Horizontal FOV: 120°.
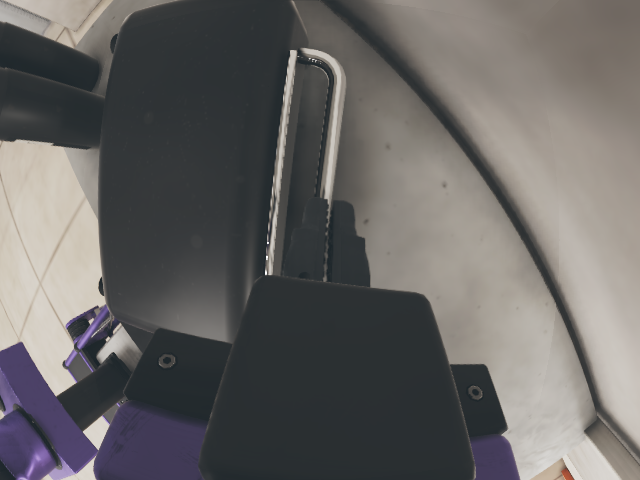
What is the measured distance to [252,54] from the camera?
0.149m

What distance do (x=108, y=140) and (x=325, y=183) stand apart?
15.9 centimetres

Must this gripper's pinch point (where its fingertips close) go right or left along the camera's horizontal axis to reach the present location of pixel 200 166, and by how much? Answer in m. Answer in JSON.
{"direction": "left", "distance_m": 0.075}

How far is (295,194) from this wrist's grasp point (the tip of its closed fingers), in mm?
98

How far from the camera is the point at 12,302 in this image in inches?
59.08

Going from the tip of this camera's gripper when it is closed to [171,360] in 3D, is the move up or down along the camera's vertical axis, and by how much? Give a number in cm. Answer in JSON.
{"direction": "down", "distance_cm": 4.0}

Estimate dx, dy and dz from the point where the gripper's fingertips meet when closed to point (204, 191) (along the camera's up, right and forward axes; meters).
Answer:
(0.014, -0.073, 0.002)

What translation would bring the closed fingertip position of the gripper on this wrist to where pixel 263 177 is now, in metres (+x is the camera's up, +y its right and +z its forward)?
(0.021, -0.038, 0.005)

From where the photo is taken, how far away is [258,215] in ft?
0.581

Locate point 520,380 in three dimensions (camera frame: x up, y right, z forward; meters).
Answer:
(-0.149, 0.213, 0.251)

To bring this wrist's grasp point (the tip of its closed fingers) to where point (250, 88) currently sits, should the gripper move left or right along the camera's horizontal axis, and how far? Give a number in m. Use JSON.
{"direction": "left", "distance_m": 0.044}

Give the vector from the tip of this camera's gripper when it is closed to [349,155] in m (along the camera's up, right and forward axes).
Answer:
(0.056, 0.020, 0.081)

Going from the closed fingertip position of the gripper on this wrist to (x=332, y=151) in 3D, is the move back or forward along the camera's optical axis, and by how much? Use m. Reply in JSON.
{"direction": "forward", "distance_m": 0.024}

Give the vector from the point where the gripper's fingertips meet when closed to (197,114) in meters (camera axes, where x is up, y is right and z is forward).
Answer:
(0.059, -0.077, -0.008)

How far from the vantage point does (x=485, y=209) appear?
0.237 m

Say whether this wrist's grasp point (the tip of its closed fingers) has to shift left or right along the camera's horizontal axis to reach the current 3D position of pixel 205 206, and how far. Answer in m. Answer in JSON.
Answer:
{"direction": "left", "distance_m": 0.073}

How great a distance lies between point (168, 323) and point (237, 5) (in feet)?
0.711

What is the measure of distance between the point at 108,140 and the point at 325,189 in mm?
160

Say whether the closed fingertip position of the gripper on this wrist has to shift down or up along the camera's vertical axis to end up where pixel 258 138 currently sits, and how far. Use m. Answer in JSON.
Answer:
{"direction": "up", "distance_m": 0.042}

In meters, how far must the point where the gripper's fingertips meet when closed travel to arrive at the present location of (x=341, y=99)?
0.079
